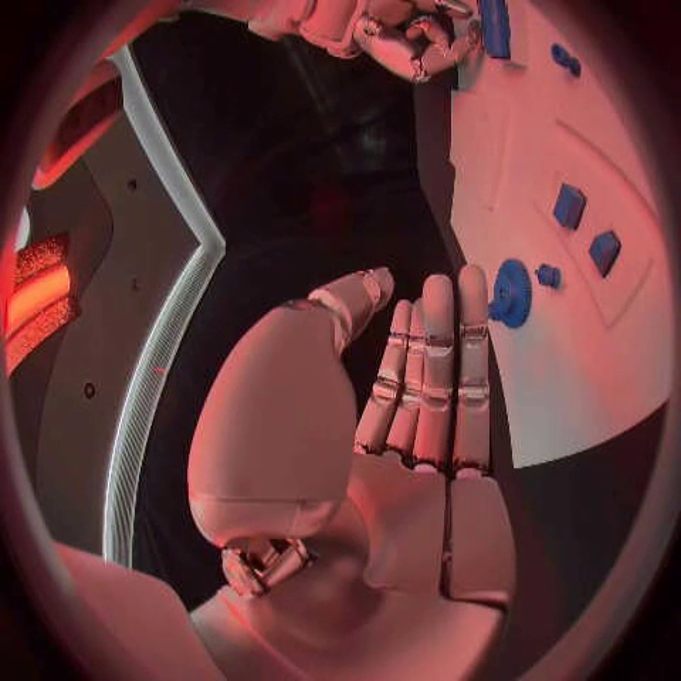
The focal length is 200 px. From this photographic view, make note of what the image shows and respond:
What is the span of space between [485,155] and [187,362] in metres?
1.480

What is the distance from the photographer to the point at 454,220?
1.071ft

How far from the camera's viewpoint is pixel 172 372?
3.439 feet

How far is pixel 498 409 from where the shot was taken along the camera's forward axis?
0.227m

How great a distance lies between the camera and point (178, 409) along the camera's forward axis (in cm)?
90.5

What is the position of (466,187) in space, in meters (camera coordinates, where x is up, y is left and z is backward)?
(0.201, -0.203, -0.242)

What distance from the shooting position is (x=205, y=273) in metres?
1.262

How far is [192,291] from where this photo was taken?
118.6 centimetres

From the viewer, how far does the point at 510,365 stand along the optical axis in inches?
7.30

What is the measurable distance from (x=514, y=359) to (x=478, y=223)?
166mm

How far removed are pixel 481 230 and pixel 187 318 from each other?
1649 millimetres

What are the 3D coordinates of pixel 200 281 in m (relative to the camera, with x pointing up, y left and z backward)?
(0.366, 1.099, -1.237)

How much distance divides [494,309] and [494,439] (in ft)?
0.554

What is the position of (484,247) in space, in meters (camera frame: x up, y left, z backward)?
(0.107, -0.204, -0.222)

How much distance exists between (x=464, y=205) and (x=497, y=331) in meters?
0.184

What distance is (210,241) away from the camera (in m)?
1.293

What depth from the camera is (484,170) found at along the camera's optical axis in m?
0.174
